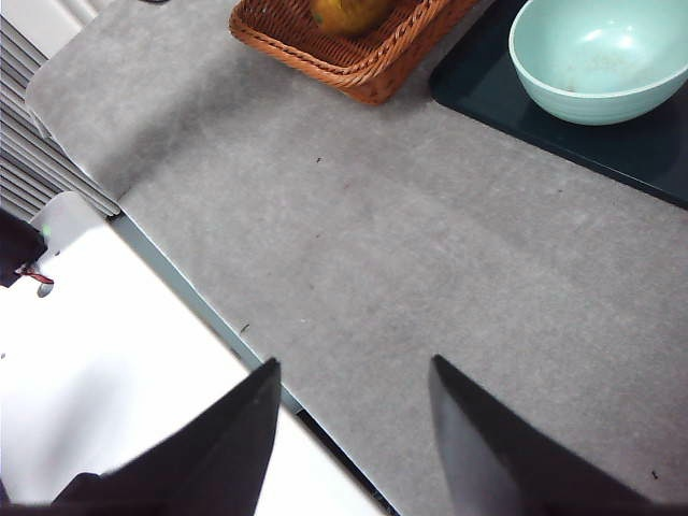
Distance from camera to the plate at pixel column 484, row 91 minus distance to the point at column 565, row 248: what is it? Use centimeters. Leave out the unit. 7.6
Is the bowl at pixel column 597, row 54 at less than 20 cm from the camera? (yes/no) no
How far apart, point to point, are the desk at pixel column 409, row 247 and the plate at pixel column 484, row 91? Use centimeters. Leave out the unit. 14.7
Compute the norm of the vector from the point at column 467, row 154 to the bowl at pixel column 597, row 54. Use centimeters. Leave out the unit. 12.0
what is distance of the point at column 467, row 154 to the camera
Use centimeters. Leave out the unit. 37.5
Is the point at column 141, row 345 in excess of 80 cm from the lens? (yes/no) no
